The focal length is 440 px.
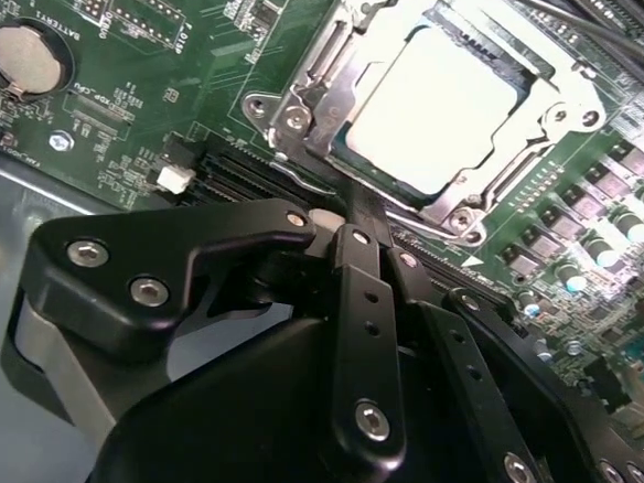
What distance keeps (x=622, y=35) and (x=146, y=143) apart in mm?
156

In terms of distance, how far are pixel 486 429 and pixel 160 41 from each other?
135 millimetres

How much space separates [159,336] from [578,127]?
145 millimetres

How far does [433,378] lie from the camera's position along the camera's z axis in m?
0.085

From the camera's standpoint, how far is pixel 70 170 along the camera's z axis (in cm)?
15.8

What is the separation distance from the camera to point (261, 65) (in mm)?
136

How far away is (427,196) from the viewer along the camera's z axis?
15.6cm

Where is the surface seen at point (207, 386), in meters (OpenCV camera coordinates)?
(-0.017, 0.022, 0.066)

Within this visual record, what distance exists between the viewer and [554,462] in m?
0.085

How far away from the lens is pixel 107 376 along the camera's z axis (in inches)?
2.61

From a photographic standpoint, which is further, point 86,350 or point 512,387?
point 512,387

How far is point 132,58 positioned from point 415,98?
90mm

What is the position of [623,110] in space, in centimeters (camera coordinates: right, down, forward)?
(10.0, -4.3, 14.2)

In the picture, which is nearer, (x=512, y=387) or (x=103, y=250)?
(x=103, y=250)

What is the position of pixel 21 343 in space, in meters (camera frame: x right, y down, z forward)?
(-0.052, 0.018, 0.075)

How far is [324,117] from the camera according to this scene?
138 mm

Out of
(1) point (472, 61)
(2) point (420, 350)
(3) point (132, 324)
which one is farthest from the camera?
(1) point (472, 61)

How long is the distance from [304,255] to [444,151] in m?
0.065

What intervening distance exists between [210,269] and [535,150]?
0.116 meters

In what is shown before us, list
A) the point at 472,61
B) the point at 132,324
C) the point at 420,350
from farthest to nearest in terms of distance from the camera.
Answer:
the point at 472,61 → the point at 420,350 → the point at 132,324

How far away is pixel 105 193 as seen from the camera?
0.536ft

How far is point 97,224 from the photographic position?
7.9 centimetres

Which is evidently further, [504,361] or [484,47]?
[484,47]
